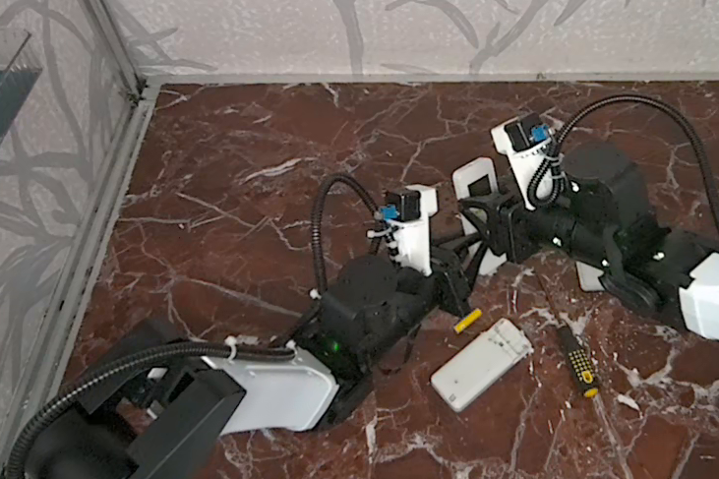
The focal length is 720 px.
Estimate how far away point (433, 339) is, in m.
0.949
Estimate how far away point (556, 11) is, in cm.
119.7
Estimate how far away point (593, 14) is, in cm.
120.0
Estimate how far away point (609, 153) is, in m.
0.661
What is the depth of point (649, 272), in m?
0.622
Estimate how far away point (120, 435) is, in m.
0.475
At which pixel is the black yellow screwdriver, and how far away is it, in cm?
(583, 368), 89.7 cm
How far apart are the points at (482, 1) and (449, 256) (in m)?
0.541
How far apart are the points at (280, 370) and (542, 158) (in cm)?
31.6
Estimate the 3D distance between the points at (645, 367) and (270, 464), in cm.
47.5
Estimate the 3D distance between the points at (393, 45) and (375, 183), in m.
0.263
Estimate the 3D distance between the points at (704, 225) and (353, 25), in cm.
64.1
